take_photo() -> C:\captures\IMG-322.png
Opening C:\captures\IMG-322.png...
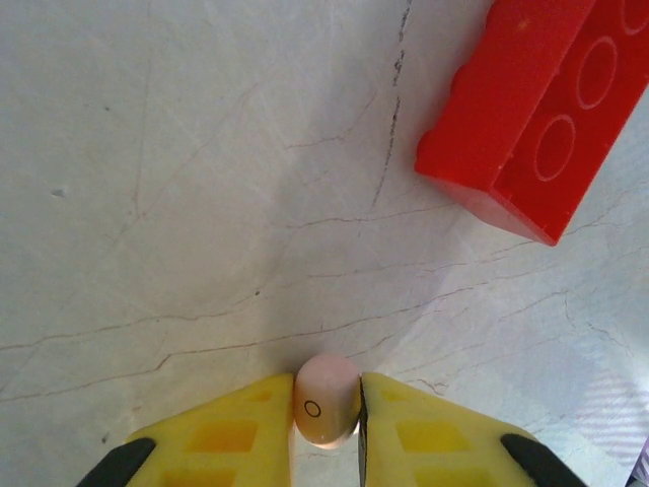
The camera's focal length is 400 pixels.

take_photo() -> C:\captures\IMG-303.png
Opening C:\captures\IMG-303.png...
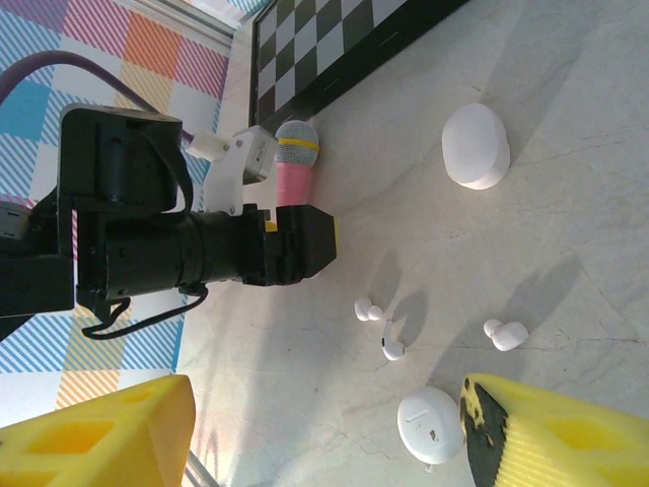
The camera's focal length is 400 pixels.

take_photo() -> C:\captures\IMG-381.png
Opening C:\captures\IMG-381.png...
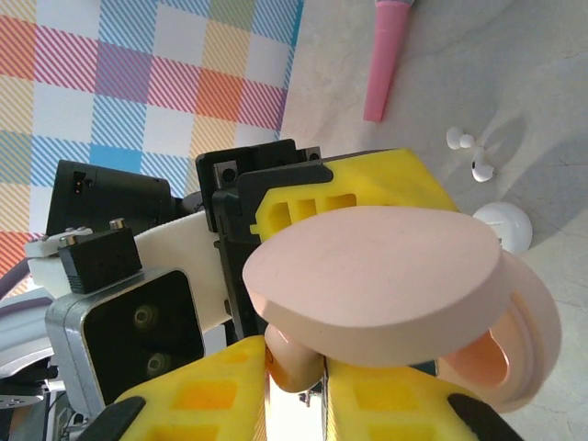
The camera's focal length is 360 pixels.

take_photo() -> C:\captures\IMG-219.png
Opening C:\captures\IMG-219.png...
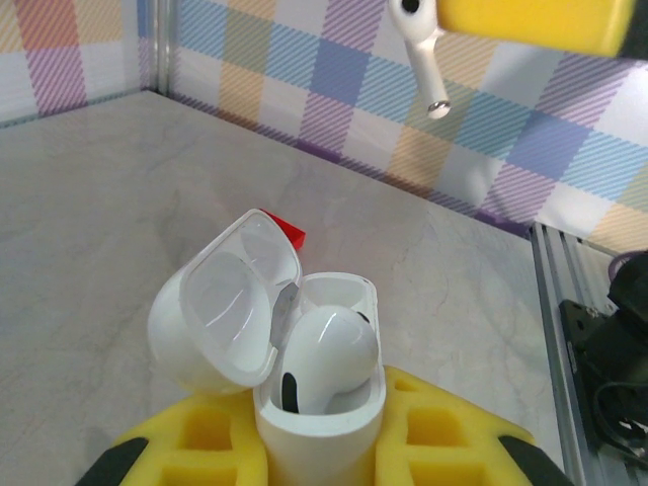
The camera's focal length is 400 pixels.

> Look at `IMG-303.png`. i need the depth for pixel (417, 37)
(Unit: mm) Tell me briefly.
357 mm, roughly.
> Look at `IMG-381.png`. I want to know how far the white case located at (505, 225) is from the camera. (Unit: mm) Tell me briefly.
About 278 mm.
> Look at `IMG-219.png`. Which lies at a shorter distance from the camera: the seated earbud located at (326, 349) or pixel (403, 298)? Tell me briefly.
It's the seated earbud located at (326, 349).
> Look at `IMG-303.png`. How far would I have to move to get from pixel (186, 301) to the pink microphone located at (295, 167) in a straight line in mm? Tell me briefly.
roughly 441 mm
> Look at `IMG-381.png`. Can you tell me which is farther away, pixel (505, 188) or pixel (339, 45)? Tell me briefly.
The more distant is pixel (339, 45).
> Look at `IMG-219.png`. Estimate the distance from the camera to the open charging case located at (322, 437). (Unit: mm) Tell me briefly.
That's 54 mm.
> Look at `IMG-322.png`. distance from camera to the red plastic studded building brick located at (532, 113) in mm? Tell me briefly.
It's roughly 75 mm from the lens.
